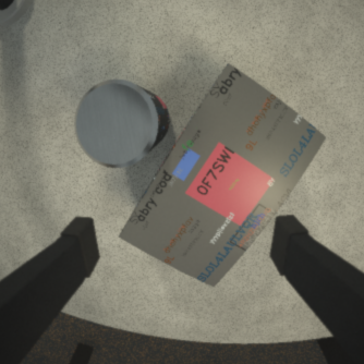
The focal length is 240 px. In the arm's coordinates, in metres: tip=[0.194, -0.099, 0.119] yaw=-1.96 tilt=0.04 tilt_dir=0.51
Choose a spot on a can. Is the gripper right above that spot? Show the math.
Can: at (120, 122)
Where the gripper would land: (188, 178)
Offset right in the picture ~ -0.053 m
Offset up in the picture ~ 0.051 m
Picture right, in the arm's axes = (cos(yaw), sin(yaw)) = (cos(-1.96), sin(-1.96)) = (-0.379, -0.925)
Picture up, in the arm's axes = (-sin(yaw), cos(yaw)) = (0.925, -0.379)
Move = offset right * picture right + offset up * picture up = -0.053 * (-0.379, -0.925) + 0.051 * (0.925, -0.379) = (0.067, 0.030) m
Goal = tip + move = (0.194, -0.099) + (0.067, 0.030) = (0.261, -0.069) m
Length of the move = sqrt(0.067**2 + 0.030**2) = 0.073 m
Lined up (within 0.02 m)? 0.073 >= 0.02, so no
